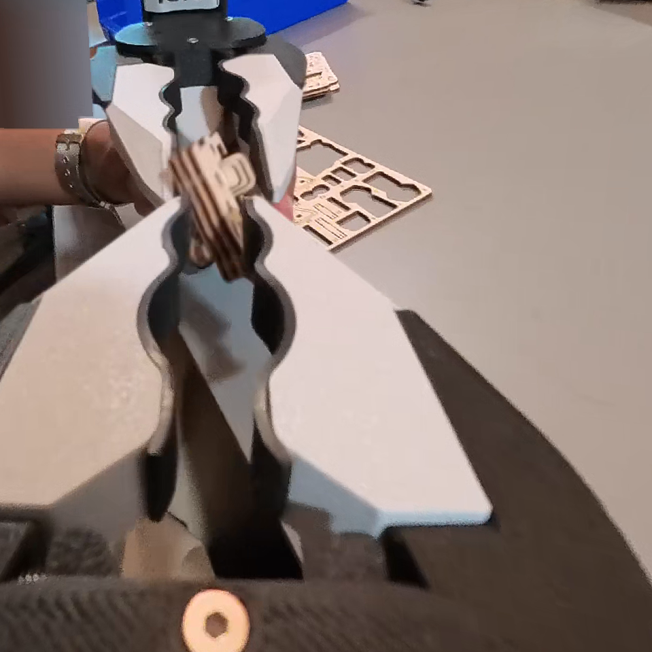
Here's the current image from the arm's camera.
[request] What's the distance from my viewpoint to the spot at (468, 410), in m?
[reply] 0.083 m
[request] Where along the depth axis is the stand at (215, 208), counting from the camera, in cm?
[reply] 15.4 cm
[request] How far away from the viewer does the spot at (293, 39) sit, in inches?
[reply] 23.6 in
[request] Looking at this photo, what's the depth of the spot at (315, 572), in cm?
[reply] 6.2 cm
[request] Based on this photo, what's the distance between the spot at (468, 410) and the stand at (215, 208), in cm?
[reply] 9.9 cm
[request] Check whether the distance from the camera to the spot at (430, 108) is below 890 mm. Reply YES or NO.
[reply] YES
